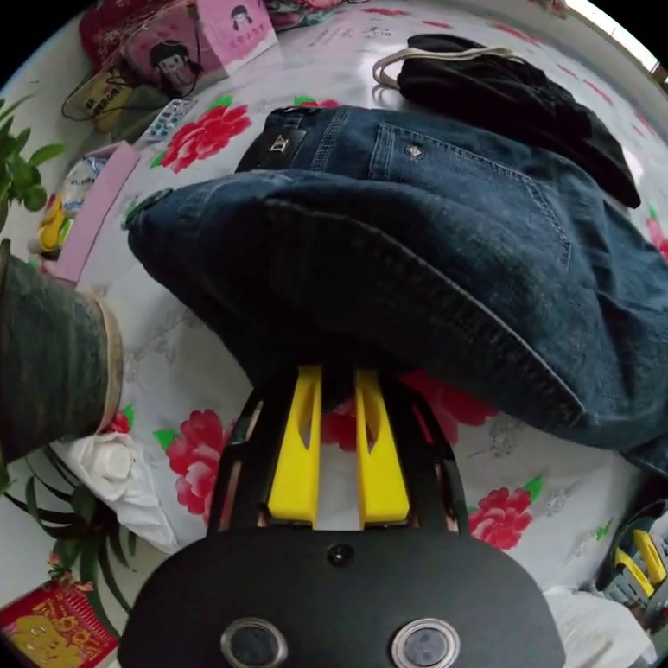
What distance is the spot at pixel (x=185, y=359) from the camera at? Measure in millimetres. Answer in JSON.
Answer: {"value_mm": 178}
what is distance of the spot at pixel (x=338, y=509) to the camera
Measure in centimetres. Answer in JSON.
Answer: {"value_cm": 14.6}
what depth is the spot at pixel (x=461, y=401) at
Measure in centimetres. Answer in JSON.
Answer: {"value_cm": 14.6}
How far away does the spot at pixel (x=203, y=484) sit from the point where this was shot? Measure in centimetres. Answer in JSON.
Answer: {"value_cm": 16.1}
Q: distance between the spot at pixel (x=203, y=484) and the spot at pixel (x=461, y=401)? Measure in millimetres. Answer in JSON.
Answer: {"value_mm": 214}
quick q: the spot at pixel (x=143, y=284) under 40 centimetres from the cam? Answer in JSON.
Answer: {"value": true}
